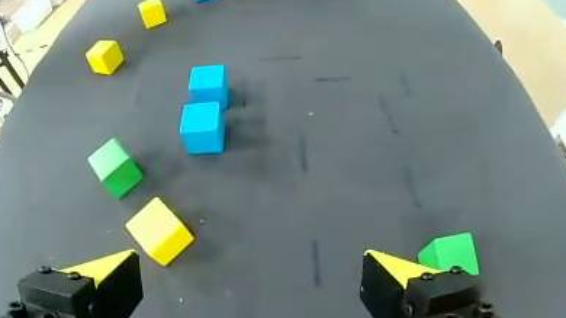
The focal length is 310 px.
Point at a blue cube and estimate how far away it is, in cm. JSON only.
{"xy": [202, 129], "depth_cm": 22.9}
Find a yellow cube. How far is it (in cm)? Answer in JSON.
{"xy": [157, 230], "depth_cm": 18.3}
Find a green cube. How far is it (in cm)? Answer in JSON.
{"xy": [112, 164], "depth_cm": 21.5}
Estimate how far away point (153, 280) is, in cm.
19.1
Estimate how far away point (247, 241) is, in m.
0.206
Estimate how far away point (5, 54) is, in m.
1.065
